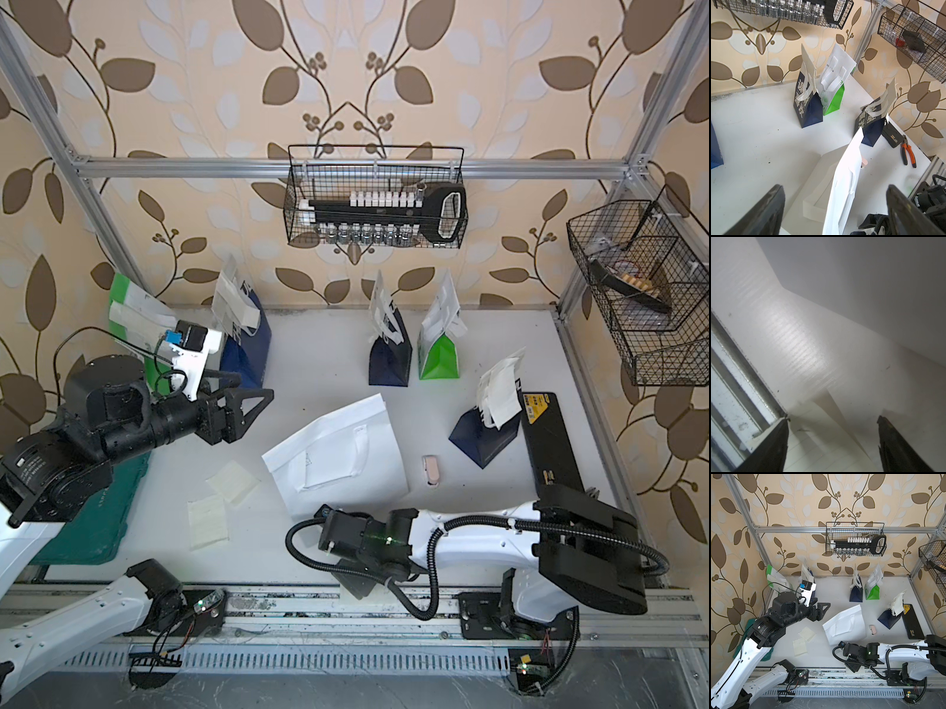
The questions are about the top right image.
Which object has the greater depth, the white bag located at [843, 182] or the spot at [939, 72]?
the spot at [939, 72]
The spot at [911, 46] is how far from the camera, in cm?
54.3 cm
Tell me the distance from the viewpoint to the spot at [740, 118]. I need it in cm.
50.5 cm
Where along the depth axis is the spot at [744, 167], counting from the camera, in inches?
16.3 in
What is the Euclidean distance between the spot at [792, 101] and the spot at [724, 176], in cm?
34.9 cm
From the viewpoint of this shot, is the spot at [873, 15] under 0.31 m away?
no
